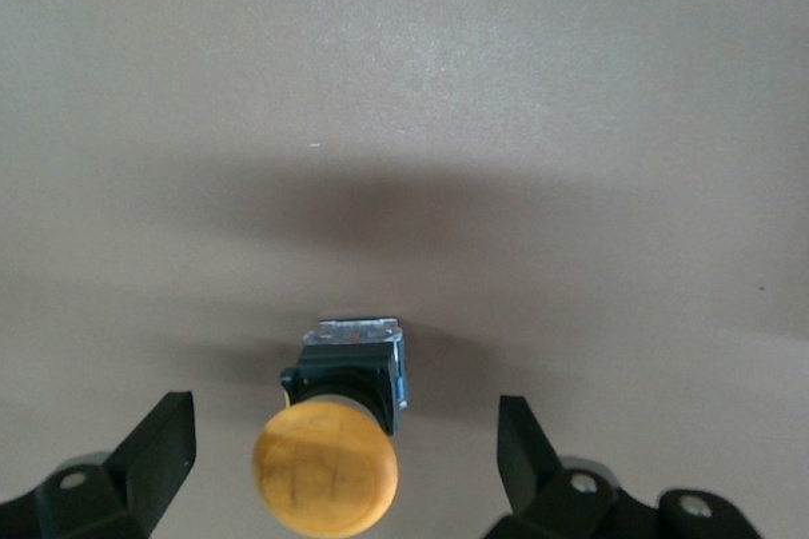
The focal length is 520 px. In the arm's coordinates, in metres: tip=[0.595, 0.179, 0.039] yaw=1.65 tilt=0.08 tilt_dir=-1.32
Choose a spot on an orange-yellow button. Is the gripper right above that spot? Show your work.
Orange-yellow button: at (325, 472)
Spot straight below the gripper: (351, 408)
Gap right in the picture ≈ -0.002 m
Gap up in the picture ≈ 0.001 m
Picture right, in the arm's axes = (cos(yaw), sin(yaw)) = (cos(1.65), sin(1.65)) = (-0.079, 0.997)
Picture up, in the arm's axes = (-sin(yaw), cos(yaw)) = (-0.997, -0.079)
Move = gap right × picture right + gap up × picture up = -0.002 × (-0.079, 0.997) + 0.001 × (-0.997, -0.079) = (-0.001, -0.002) m
Target = tip + move = (0.595, 0.179) + (-0.001, -0.002) = (0.594, 0.177) m
Distance to move = √((-0.001)² + (-0.002)²) = 0.002 m
Lined up (within 0.02 m)? 0.002 < 0.02, so yes
